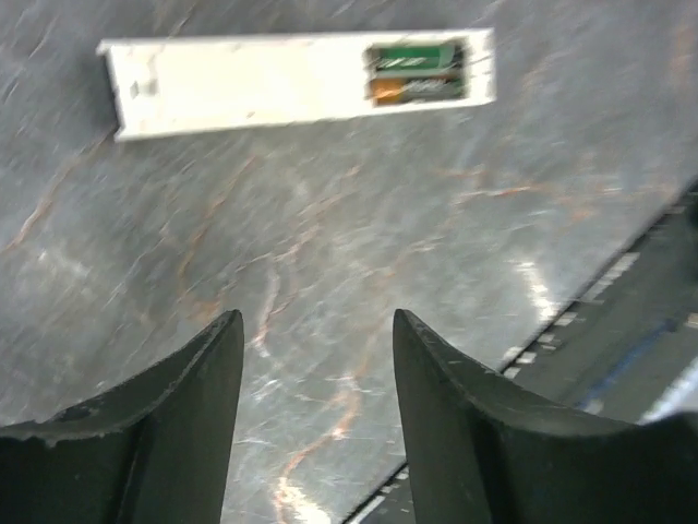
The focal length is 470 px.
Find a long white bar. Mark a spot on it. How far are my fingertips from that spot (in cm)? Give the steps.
Where the fingertips would meet: pixel (317, 322), depth ~ 14.9 cm
Long white bar: pixel (247, 82), depth ~ 16.2 cm
Forward = object depth - fingertip depth = 16.2 - 14.9 = 1.3 cm
Right of the fingertips ~ -2.4 cm
Down from the fingertips ~ -8.1 cm
Straight-line distance = sqrt(forward**2 + right**2 + down**2) = sqrt(1.3**2 + (-2.4)**2 + (-8.1)**2) = 8.5 cm
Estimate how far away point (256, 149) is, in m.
0.191
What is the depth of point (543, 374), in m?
0.275
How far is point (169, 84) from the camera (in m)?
0.153
